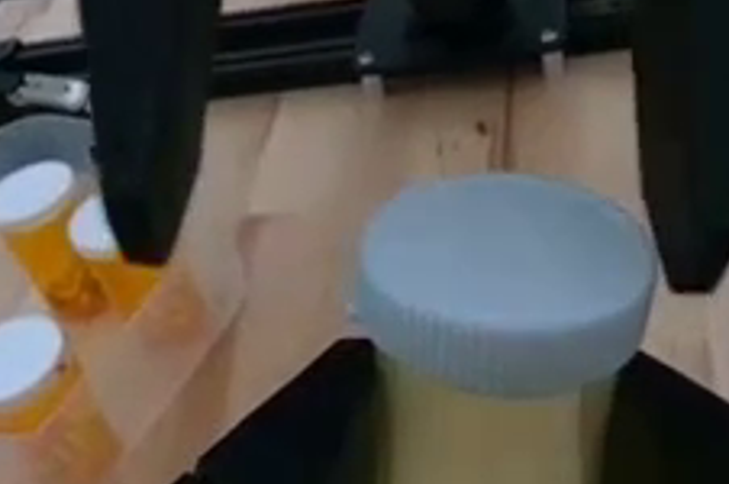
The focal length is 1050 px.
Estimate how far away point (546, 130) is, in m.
0.566
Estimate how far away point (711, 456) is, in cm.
7.9
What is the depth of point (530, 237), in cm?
9.5
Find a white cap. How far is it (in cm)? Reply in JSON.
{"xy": [504, 259], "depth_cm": 9.2}
